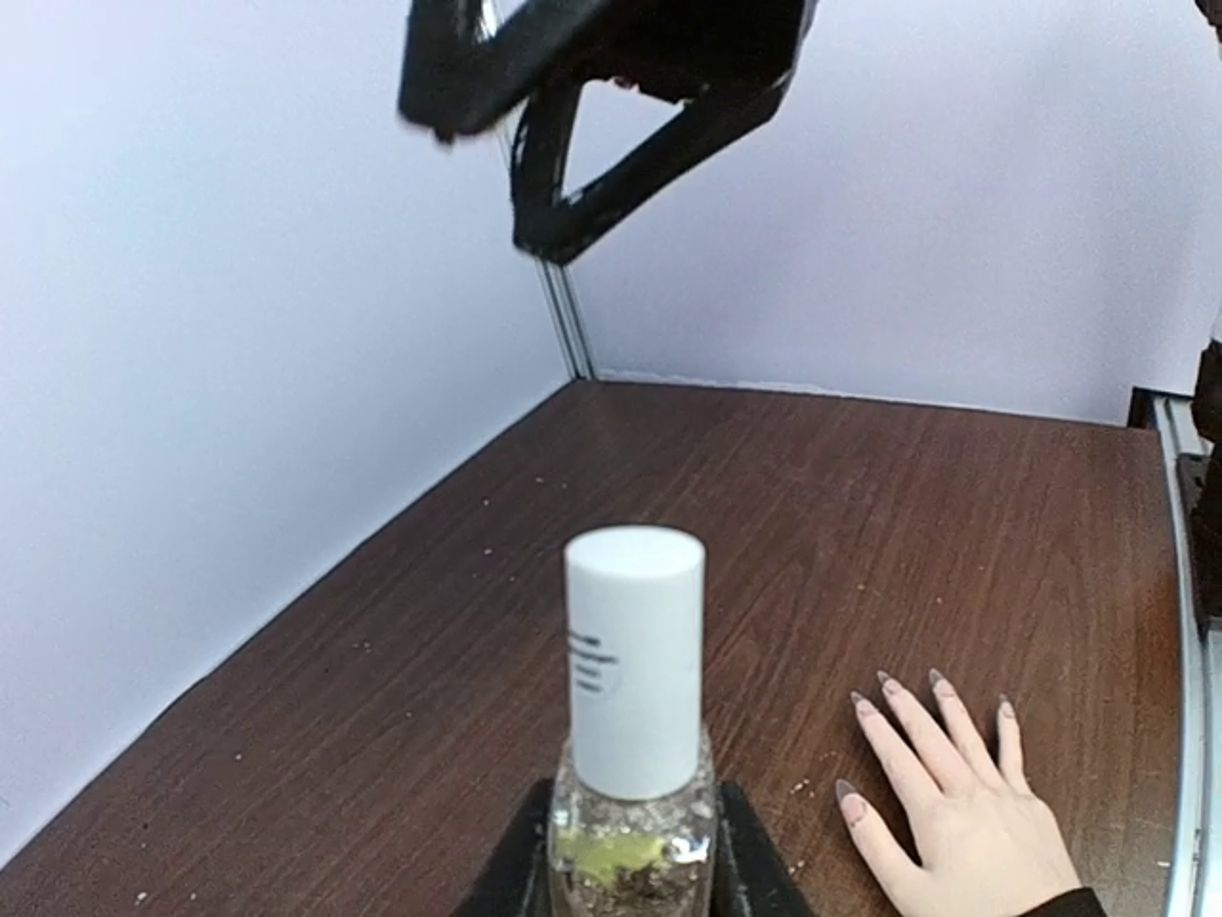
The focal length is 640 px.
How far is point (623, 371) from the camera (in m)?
0.863
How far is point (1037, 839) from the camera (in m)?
0.213
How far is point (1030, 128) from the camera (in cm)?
43.2
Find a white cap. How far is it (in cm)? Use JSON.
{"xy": [634, 577], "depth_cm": 6.5}
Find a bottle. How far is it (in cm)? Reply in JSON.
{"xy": [634, 801], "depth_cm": 7.0}
